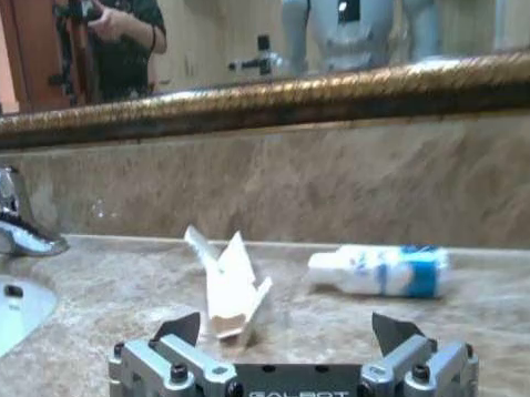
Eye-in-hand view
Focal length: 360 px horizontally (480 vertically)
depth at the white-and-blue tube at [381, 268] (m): 0.37
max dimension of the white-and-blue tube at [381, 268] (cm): 14
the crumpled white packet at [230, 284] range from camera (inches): 15
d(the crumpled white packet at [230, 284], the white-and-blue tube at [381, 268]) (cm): 16
